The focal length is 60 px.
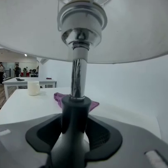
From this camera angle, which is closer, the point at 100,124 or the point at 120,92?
the point at 100,124

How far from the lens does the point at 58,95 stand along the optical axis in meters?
0.27

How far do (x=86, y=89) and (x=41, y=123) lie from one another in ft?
1.65

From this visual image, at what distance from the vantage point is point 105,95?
41.8 cm

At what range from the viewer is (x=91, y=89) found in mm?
513

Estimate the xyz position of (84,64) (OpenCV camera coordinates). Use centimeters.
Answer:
(0.1, -2.4, 7.5)

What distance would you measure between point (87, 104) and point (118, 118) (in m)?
0.20

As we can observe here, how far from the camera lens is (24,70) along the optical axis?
2.98 m

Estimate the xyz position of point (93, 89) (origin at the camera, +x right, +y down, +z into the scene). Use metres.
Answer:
(0.075, 0.048, 0.498)

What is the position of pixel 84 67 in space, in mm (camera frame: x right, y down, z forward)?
(0, -20, 76)

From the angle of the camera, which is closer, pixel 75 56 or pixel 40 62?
pixel 75 56

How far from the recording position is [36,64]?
142.72 inches

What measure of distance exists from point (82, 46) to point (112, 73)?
358 millimetres

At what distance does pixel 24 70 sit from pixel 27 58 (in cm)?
86.4

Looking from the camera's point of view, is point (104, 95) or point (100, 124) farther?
point (104, 95)

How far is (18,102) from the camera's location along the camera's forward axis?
0.19 metres

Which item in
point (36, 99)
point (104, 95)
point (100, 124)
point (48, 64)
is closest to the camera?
point (100, 124)

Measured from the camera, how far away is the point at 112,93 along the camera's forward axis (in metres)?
0.38

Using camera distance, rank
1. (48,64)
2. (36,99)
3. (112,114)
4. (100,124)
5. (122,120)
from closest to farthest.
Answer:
(100,124) → (122,120) → (112,114) → (36,99) → (48,64)

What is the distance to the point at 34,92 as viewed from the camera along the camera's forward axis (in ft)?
1.02

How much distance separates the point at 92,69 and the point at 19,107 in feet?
1.70

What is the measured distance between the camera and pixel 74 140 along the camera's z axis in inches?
3.02

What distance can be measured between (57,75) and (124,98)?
3.481 feet
